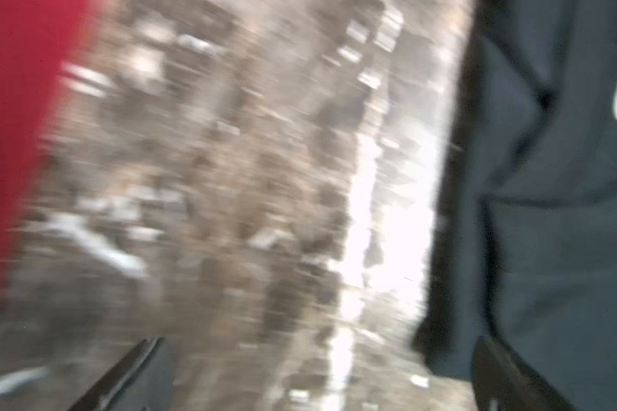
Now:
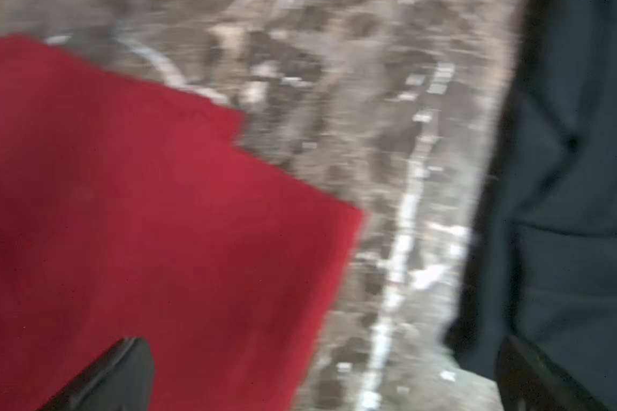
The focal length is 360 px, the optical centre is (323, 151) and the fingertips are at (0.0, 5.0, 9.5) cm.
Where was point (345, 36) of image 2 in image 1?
out of view
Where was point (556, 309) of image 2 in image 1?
[536, 292]
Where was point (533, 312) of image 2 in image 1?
[511, 299]
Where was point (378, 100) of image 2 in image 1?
[314, 64]
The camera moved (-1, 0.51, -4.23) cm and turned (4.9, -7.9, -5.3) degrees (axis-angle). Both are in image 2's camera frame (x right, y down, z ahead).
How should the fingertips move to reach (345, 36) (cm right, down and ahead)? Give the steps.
Same point in image 1: out of view, so can't triangulate
Depth by eye ~ 20.1 cm
Right of the camera ~ 1.2 cm
Down from the camera ~ -6.0 cm
From the fingertips = (right, down, depth) - fingertips = (1.2, -6.0, 20.1) - (0.0, 5.0, 9.5) = (1.2, -11.0, 10.6) cm
Between the fingers? no
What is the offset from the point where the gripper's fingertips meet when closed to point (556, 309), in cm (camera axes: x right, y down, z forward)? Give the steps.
Same point in image 1: (536, 292)
Lens distortion: small
Corrected for the turn = (536, 292) rotated by (-4.9, 7.9, 5.3) degrees = (603, 370)
Shift in y = 370 - 309 = 61 px
Pixels from centre = 370 - 151 = 219 px
Depth = (focal length * move down - pixels from centre * move ahead) / shift = (360 * 0.51 - 219 * (-4.23)) / 61 = (183.6 - (-926.37)) / 61 = 1109.97 / 61 = 18.2 cm
Right of the camera ~ 11.8 cm
Down from the camera ~ 7.5 cm
From the fingertips = (right, down, depth) - fingertips = (11.8, 7.5, 18.2) - (0.0, 5.0, 9.5) = (11.8, 2.5, 8.7) cm
Between the fingers? no
